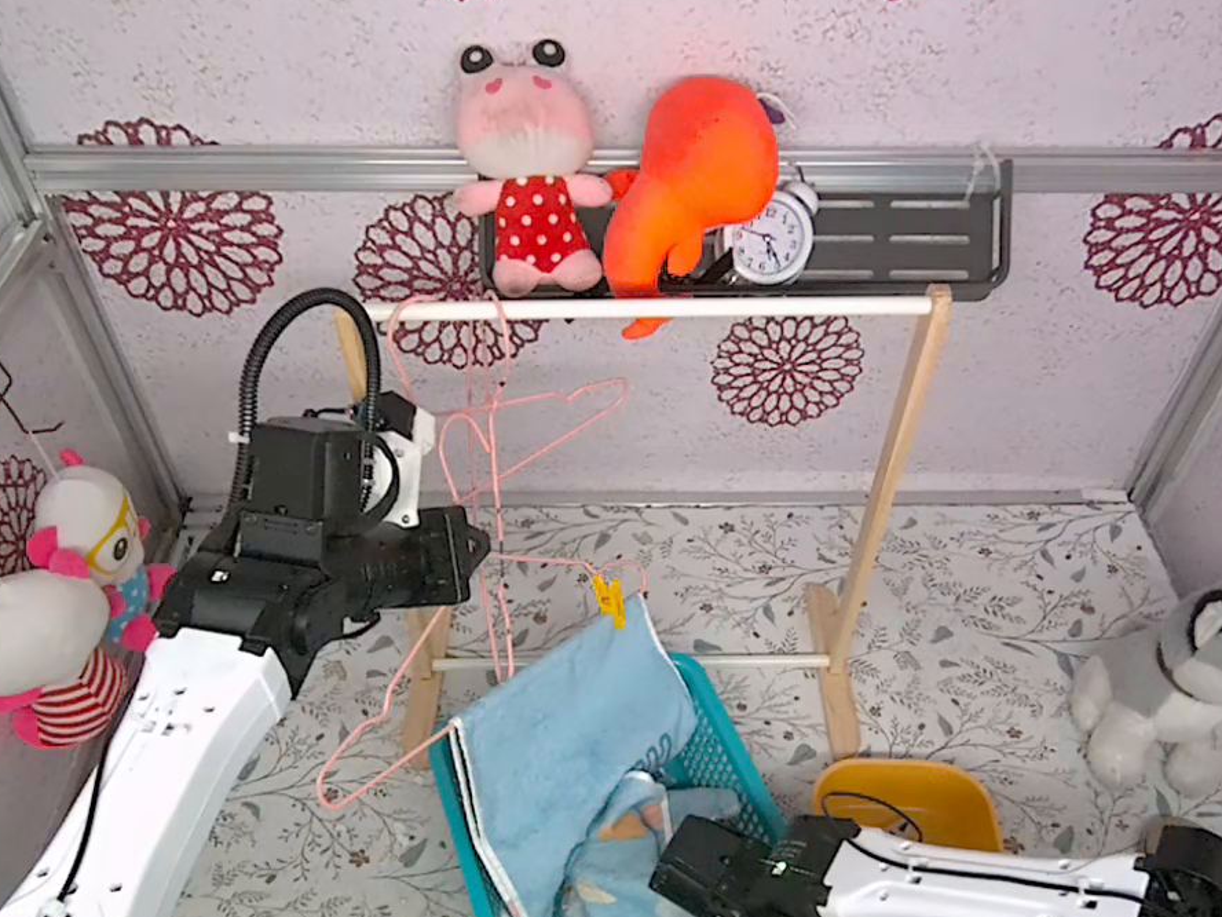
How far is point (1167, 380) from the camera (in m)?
1.158
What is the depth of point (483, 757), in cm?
79.0
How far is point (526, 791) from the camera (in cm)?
84.3
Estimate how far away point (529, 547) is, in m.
1.193
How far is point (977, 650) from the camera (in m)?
1.102
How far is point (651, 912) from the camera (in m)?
0.820
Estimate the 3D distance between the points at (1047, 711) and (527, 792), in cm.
56.1
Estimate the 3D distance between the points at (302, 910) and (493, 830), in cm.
22.9
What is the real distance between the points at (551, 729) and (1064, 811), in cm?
50.7
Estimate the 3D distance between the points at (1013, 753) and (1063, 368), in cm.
44.6
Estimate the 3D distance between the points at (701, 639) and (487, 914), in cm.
41.7
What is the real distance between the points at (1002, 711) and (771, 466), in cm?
40.4
